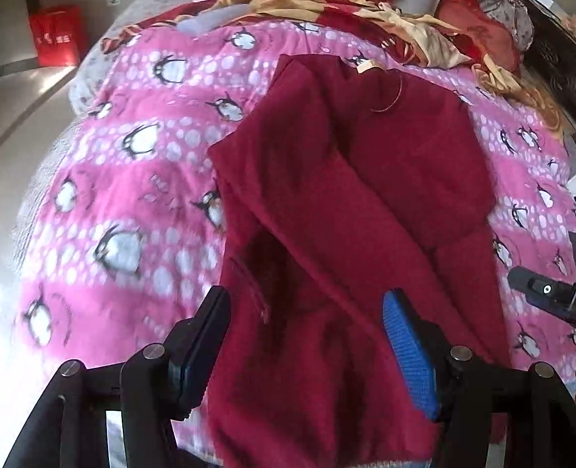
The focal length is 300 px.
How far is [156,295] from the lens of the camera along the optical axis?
0.240 metres

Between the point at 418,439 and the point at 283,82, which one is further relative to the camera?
the point at 283,82

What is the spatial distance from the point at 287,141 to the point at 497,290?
0.314 metres

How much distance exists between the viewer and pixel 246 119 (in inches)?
11.79

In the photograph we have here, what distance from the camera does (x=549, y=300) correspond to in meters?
0.146

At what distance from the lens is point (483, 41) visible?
705 mm

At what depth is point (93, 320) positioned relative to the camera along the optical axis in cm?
21.2

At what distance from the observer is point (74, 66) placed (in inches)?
40.15

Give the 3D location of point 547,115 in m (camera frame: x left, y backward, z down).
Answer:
(-0.663, -0.523, -0.301)

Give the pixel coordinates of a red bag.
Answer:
(56, 34)

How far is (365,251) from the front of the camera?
0.939 feet

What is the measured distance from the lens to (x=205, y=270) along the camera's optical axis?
268 millimetres

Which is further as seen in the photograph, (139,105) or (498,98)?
(498,98)

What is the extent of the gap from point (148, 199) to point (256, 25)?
31.3 cm

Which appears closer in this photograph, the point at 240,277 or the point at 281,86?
the point at 240,277

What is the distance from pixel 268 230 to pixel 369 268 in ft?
0.334

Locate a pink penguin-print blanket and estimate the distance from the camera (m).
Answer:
(128, 174), 0.281 m

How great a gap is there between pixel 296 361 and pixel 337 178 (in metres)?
0.195

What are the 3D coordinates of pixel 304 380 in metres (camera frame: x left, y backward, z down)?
(-0.012, -0.231, 0.122)
